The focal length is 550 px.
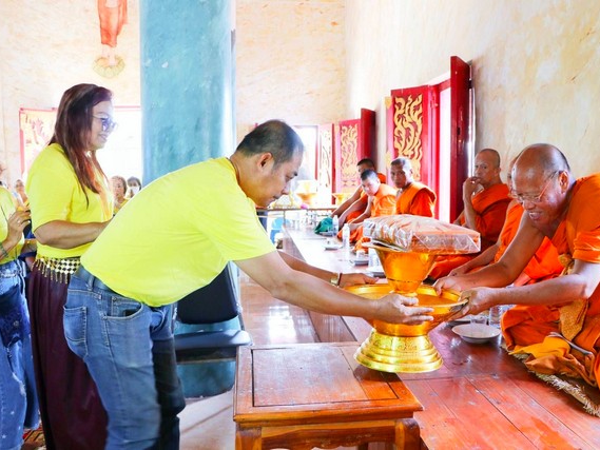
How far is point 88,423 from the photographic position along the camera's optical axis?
206 centimetres

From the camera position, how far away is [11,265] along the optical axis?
8.06 feet

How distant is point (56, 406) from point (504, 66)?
12.8 ft

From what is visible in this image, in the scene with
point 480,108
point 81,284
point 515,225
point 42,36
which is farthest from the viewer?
point 42,36

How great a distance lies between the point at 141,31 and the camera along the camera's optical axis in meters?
3.23

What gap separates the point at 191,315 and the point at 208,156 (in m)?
0.93

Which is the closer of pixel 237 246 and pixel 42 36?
pixel 237 246

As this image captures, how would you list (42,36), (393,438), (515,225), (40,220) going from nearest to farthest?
(393,438)
(40,220)
(515,225)
(42,36)

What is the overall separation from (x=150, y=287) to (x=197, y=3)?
83.0 inches

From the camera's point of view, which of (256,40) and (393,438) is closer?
(393,438)

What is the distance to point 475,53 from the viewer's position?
4962 millimetres

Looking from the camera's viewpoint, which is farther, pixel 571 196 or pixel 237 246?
pixel 571 196

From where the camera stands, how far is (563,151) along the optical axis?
344 centimetres

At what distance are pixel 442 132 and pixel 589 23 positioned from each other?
300cm

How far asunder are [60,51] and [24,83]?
0.90 meters

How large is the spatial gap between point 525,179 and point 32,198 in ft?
5.86

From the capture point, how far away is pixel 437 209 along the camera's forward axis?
627 centimetres

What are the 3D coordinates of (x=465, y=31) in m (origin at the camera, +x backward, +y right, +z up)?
(-5.17, 1.56, 1.83)

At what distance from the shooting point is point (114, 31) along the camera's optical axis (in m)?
10.3

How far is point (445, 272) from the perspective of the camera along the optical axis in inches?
174

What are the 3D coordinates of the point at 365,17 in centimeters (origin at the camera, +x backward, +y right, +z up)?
(-918, 110, 348)

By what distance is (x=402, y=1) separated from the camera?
718 centimetres

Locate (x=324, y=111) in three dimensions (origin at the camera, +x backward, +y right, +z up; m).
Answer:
(-10.83, 0.48, 2.25)
